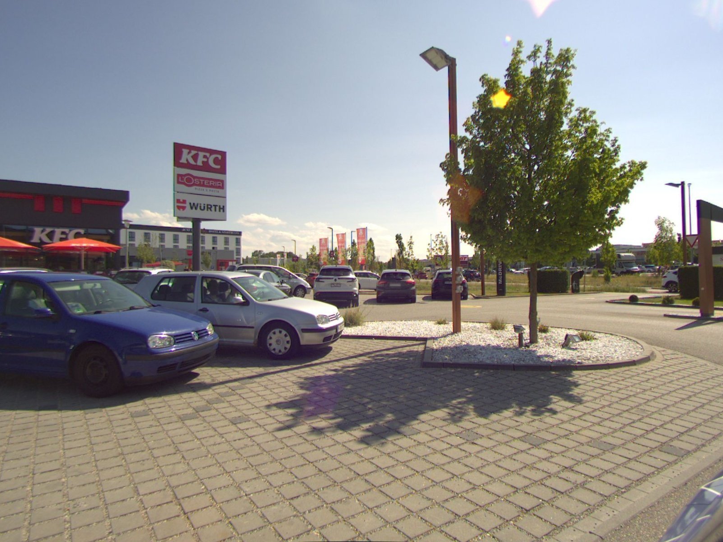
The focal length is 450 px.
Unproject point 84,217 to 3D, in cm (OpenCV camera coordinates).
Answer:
(-1897, -350, 3048)

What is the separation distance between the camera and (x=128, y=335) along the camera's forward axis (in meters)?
5.22

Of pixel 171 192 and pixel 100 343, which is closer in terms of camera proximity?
pixel 100 343

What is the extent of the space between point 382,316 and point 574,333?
579 centimetres

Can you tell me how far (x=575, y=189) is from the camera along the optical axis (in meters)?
6.64

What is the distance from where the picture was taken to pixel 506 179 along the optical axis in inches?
301

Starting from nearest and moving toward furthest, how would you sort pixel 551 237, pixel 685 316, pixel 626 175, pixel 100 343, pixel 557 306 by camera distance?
pixel 100 343, pixel 551 237, pixel 626 175, pixel 685 316, pixel 557 306

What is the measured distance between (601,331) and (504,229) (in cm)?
373

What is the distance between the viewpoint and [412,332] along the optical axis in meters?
9.86

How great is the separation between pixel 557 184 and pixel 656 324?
21.1 feet

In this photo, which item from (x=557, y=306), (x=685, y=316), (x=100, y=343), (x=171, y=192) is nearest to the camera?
(x=100, y=343)

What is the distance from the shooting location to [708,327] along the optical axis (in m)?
10.7

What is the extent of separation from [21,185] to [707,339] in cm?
3390

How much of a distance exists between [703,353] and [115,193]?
32557 mm

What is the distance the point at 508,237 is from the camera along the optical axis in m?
7.77

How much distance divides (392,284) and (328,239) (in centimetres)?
4609

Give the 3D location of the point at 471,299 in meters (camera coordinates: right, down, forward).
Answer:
(5.12, 1.28, 21.04)

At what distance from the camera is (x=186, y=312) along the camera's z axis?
648cm

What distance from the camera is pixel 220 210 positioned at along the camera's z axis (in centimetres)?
6871

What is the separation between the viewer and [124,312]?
18.7 feet

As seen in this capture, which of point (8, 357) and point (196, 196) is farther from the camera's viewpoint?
point (196, 196)

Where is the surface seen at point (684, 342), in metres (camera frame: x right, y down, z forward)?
(6.22, 1.31, 8.72)

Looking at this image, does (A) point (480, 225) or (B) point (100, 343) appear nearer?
(B) point (100, 343)
